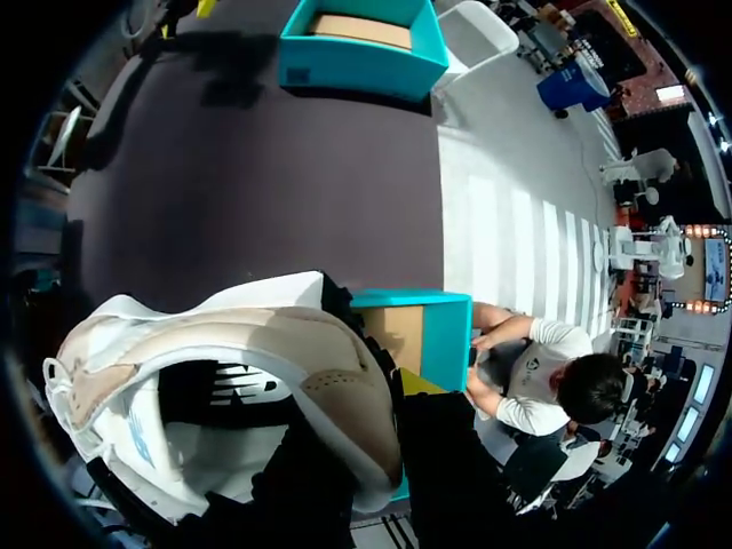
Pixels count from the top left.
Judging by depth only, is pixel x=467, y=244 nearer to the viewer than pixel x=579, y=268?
yes
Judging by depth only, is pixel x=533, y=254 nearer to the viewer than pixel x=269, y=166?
no
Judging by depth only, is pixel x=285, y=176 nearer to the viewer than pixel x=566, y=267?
yes
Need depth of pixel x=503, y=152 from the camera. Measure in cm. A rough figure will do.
about 146 centimetres
